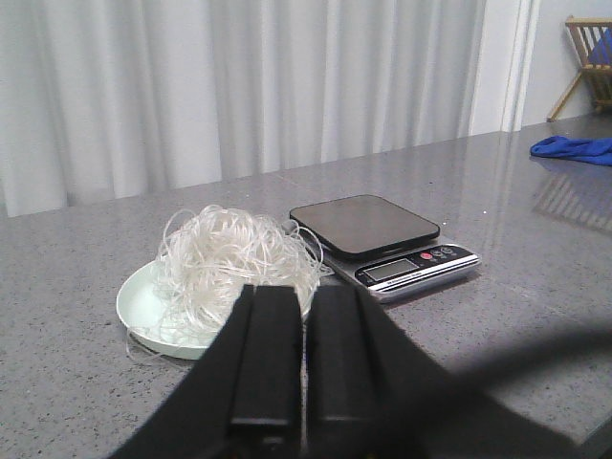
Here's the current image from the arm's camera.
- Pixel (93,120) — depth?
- 70.6 centimeters
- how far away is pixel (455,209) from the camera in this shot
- 67.5 centimeters
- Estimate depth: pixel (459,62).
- 106.5 centimeters
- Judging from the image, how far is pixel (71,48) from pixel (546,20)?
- 111.5 centimeters
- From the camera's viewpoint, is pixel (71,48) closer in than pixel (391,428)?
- Nope
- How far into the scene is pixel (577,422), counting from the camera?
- 31.5 centimeters
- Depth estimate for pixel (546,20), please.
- 120.5 centimeters
